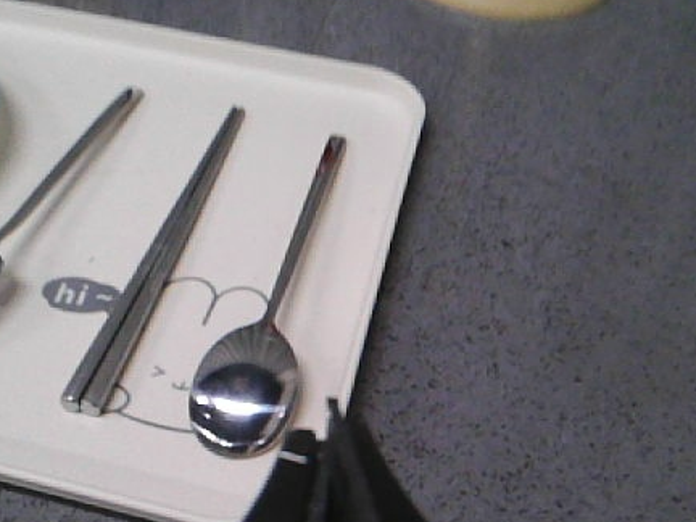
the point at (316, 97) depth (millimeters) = 419
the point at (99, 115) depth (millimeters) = 393
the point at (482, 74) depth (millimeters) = 453
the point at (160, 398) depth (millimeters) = 276
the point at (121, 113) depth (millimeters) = 396
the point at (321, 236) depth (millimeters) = 343
